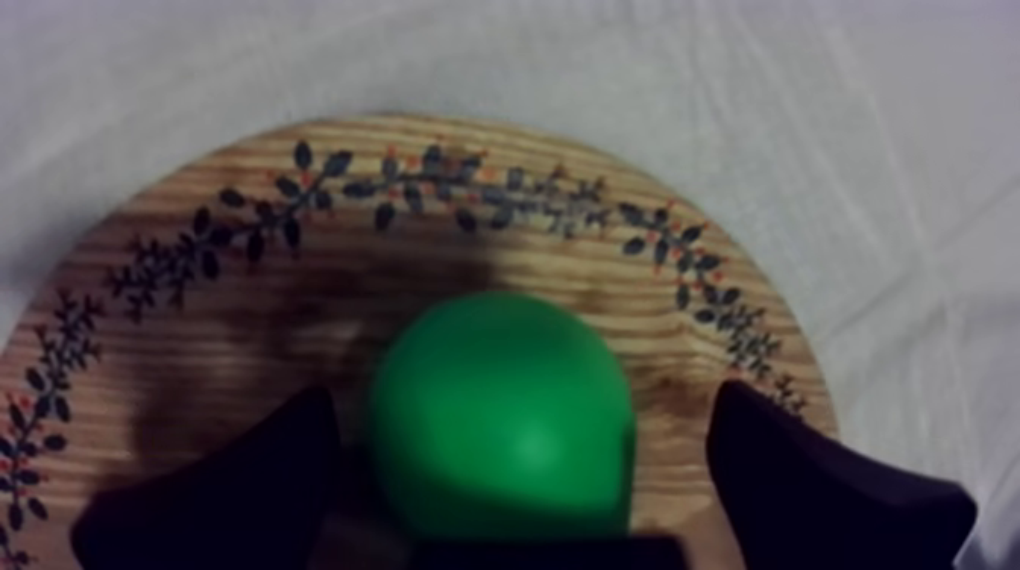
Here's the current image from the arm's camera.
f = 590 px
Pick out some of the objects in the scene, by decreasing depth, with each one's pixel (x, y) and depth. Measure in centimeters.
1. white cloth: [865, 153]; 23.9 cm
2. round wooden plate: [261, 270]; 15.4 cm
3. green ball: [495, 416]; 11.6 cm

